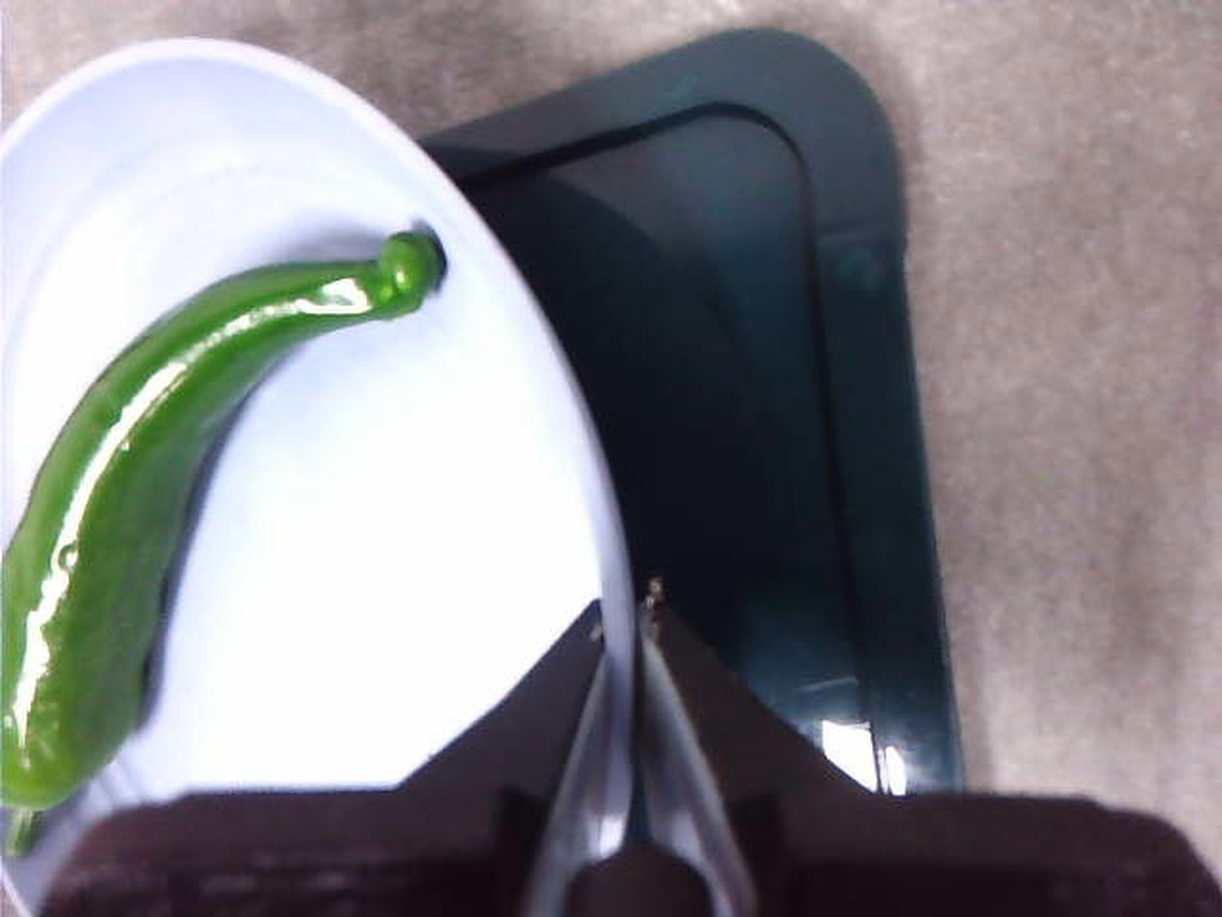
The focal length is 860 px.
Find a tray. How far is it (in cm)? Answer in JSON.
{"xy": [802, 383], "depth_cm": 13.7}
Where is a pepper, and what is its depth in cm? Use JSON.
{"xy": [134, 518], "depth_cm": 17.1}
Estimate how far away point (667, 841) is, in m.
0.104
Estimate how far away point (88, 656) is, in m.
0.179
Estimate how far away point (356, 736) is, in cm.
17.4
